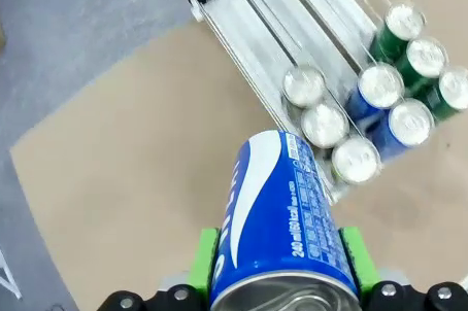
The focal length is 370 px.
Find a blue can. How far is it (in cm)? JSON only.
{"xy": [406, 128], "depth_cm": 39.1}
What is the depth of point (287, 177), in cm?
15.2
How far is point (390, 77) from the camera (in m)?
0.404
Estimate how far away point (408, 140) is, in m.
0.390
